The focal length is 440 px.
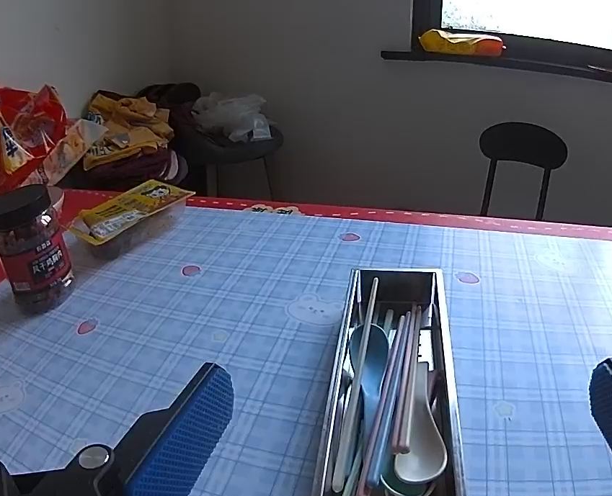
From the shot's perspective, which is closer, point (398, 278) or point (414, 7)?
point (398, 278)

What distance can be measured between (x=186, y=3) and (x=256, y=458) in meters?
1.474

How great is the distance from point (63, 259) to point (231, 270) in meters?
0.233

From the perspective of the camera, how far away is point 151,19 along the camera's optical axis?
4.254ft

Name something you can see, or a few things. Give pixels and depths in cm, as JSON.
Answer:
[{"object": "blue plaid cloth", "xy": [556, 335], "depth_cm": 40.3}]

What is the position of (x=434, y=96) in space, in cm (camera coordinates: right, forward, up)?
(37.3, 124.1, 46.1)

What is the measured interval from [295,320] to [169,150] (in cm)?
79.1

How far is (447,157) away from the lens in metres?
1.308

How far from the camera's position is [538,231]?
1.976 ft

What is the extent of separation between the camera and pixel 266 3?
1.269 metres

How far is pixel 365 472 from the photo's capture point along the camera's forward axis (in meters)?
0.264

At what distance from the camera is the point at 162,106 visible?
3.994 feet

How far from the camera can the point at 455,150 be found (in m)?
1.291

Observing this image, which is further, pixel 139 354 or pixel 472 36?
pixel 472 36

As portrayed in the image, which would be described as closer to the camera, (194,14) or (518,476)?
(518,476)

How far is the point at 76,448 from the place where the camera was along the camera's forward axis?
0.327 metres

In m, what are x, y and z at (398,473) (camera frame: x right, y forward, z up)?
(0.053, 0.257, -0.146)

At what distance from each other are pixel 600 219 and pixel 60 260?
1.488m
